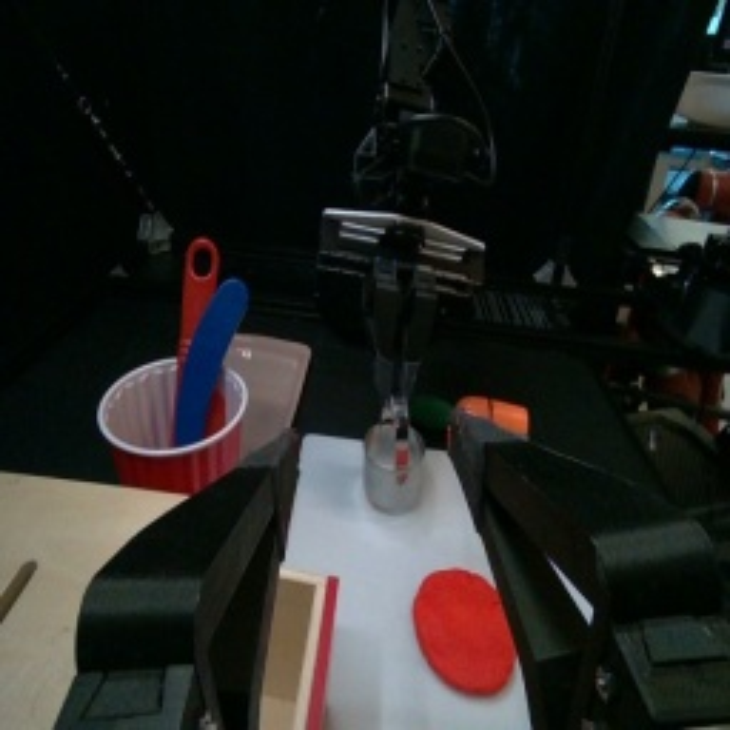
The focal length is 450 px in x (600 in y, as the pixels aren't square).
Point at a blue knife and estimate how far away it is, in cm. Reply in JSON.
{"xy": [212, 343], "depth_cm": 33.3}
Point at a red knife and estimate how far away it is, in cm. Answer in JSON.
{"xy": [192, 292], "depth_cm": 33.9}
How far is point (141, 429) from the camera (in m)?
0.330
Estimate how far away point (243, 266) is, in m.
0.804
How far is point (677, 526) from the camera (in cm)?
6.3
